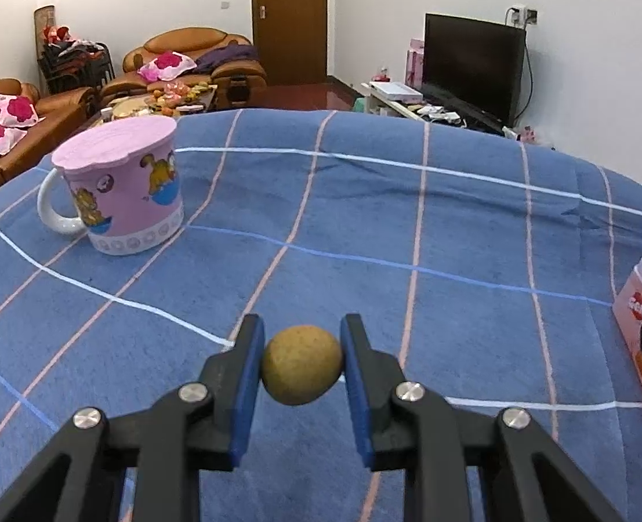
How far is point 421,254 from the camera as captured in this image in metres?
0.245

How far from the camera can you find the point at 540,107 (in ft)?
4.015

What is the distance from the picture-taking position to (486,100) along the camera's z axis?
1.380m

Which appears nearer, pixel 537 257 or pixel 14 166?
pixel 537 257

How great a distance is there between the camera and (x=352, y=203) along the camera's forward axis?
27.4 centimetres

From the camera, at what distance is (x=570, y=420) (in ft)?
0.464

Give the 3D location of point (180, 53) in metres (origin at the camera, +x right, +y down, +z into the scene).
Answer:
(-1.413, -2.088, 2.948)

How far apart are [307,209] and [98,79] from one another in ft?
12.711

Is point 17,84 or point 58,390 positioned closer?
point 58,390

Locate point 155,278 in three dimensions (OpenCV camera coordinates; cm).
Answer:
(-10.9, 1.3, 21.8)

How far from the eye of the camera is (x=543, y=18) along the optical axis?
3.367ft

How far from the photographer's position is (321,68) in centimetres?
390.5

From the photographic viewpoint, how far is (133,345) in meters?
0.173

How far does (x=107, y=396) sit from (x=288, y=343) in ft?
0.370

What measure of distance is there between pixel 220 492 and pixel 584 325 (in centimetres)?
23.8

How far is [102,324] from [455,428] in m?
0.195

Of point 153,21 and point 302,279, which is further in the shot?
point 153,21
